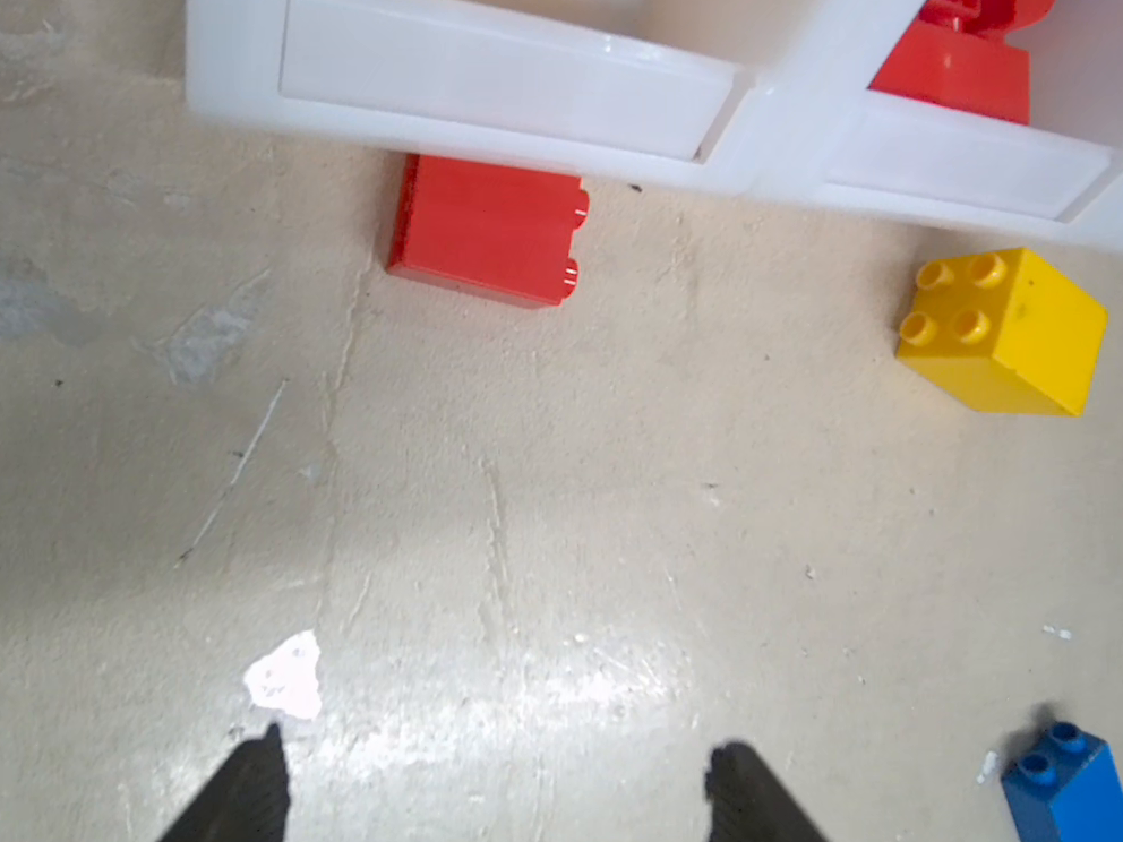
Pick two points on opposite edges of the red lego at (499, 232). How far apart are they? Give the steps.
True size ≈ 3.9 cm
Endpoints: (397, 216), (572, 244)
Apparent size = sqrt((572 - 397)^2 + (244 - 216)^2) = 177 px
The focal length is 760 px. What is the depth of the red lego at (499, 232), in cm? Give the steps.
Distance = focal length * true size / apparent size = 760 * 3.9 / 177 = 16.7 cm
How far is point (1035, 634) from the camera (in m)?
0.247
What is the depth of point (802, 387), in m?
0.214
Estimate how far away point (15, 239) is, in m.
0.147
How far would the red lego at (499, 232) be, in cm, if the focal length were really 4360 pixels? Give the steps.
Distance = focal length * true size / apparent size = 4360 * 3.9 / 177 = 96.1 cm
